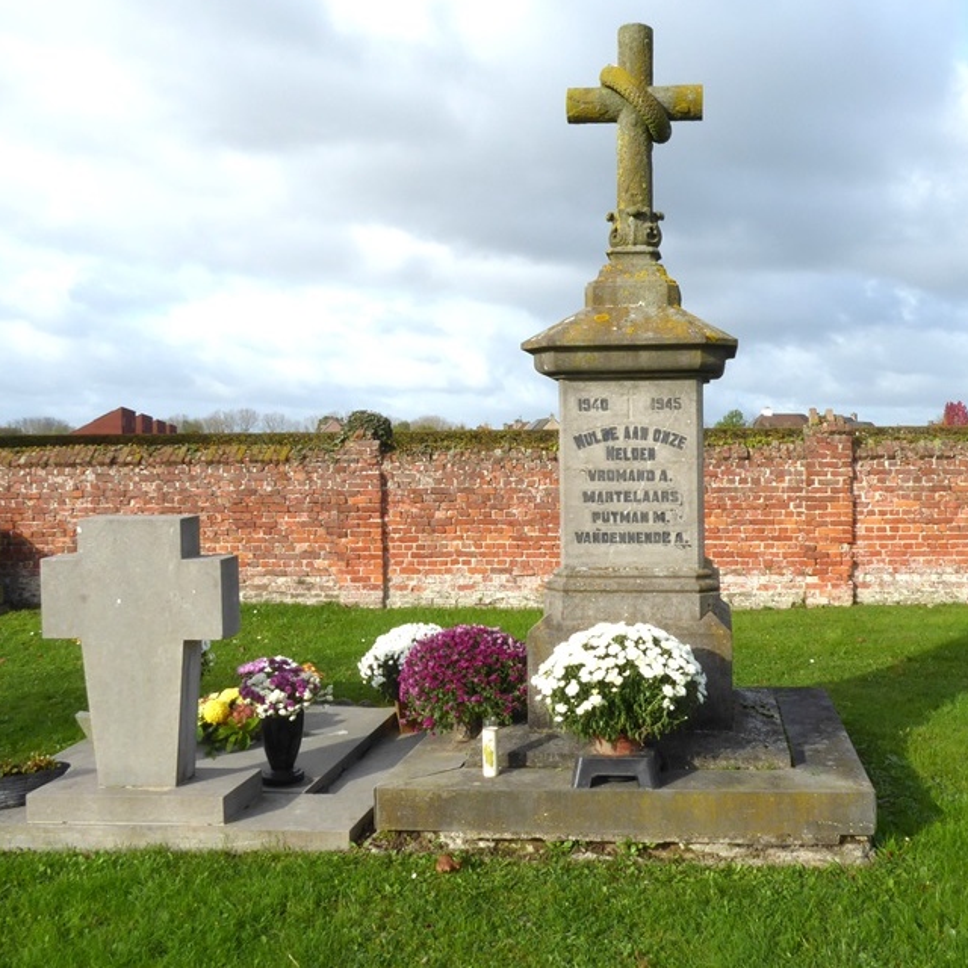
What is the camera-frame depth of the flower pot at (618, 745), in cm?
532.4
